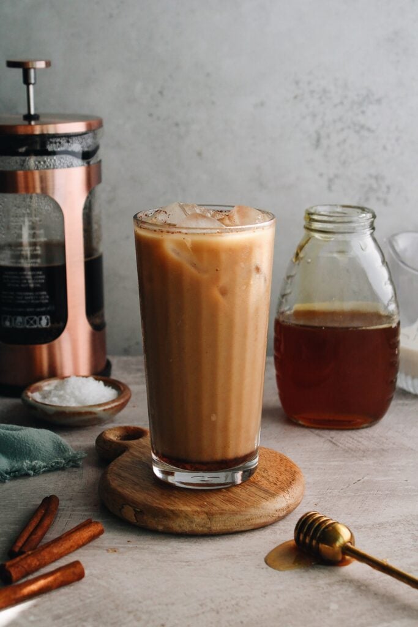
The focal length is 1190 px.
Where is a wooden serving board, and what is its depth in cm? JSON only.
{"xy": [188, 503], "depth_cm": 63.2}
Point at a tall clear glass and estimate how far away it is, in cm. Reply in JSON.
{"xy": [204, 346], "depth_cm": 63.6}
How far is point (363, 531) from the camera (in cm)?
62.8
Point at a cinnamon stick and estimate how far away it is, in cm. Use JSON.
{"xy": [35, 525], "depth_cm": 62.6}
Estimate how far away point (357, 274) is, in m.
0.764
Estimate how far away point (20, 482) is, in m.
0.689
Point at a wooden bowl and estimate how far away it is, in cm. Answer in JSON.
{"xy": [78, 411], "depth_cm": 76.0}
